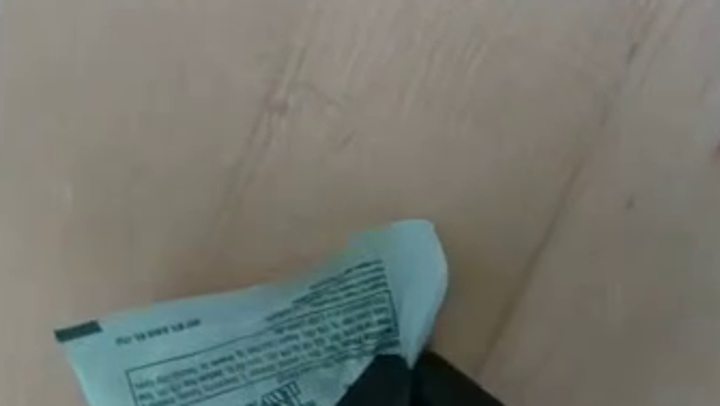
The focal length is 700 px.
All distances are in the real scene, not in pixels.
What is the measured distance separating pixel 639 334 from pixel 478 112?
1.41 inches

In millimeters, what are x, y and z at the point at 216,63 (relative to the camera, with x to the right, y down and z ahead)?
(-20, -19, 99)

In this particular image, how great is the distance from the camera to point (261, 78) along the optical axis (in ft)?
0.320

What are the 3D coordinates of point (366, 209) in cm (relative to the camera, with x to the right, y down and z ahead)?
(0.1, 0.1, 9.7)

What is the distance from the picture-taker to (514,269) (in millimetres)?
94

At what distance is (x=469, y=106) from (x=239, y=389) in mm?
52

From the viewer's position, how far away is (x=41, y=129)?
0.105 metres

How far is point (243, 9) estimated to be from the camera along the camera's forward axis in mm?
97

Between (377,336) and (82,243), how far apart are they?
0.048 metres

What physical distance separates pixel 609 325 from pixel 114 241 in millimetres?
72

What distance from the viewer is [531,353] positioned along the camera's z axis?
0.095 m

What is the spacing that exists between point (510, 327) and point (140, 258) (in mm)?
55

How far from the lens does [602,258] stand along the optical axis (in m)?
0.092

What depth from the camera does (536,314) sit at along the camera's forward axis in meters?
0.094

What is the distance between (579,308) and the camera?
9.3 cm

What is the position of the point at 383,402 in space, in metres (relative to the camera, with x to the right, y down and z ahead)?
(0.003, 0.024, 0.083)

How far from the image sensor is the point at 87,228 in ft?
0.346

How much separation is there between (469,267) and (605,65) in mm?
31
